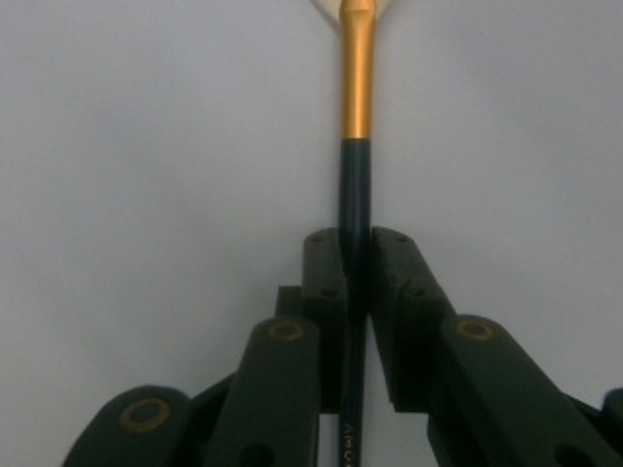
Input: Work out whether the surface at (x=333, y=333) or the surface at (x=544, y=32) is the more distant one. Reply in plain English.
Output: Between the surface at (x=333, y=333) and the surface at (x=544, y=32), the object deeper in the scene is the surface at (x=544, y=32).
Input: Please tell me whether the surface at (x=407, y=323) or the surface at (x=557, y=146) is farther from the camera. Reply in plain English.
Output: Comparing the surface at (x=557, y=146) and the surface at (x=407, y=323), the more distant object is the surface at (x=557, y=146).
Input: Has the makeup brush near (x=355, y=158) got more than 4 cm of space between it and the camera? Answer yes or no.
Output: Yes.
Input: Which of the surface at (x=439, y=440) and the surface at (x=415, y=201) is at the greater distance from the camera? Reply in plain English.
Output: From the camera's viewpoint, the farther of the surface at (x=439, y=440) and the surface at (x=415, y=201) is the surface at (x=415, y=201).
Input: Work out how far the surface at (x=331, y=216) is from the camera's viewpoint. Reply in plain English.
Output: The range from the camera to the surface at (x=331, y=216) is 10.6 cm.
